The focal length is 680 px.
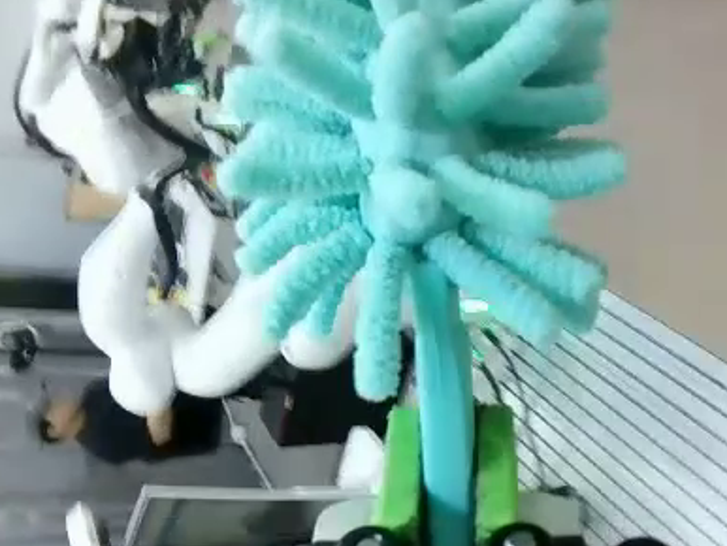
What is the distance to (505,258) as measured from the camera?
111 mm

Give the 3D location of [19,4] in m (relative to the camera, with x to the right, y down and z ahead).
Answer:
(-3.097, -2.369, 5.219)

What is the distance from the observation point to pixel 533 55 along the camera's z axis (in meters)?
0.101

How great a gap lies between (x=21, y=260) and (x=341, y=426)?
4.981 meters

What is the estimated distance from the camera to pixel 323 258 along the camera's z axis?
118 millimetres

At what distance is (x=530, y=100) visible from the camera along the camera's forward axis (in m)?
0.106

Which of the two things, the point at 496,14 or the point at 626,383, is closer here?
the point at 496,14

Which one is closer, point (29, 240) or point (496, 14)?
point (496, 14)

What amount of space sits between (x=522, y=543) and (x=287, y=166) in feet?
0.240

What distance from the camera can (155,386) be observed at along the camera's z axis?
1.070 metres

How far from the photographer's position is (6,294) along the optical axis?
588.3 cm

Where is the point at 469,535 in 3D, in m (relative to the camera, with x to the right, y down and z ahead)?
(0.019, 0.048, 0.116)

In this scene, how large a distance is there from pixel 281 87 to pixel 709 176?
64.4 cm

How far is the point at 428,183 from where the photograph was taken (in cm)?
10.6

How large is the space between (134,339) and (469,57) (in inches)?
40.99

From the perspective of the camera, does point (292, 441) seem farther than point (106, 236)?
Yes

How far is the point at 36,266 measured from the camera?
6270 mm

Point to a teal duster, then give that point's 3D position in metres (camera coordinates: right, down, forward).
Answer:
[419,70], at (0.008, -0.031, 0.102)
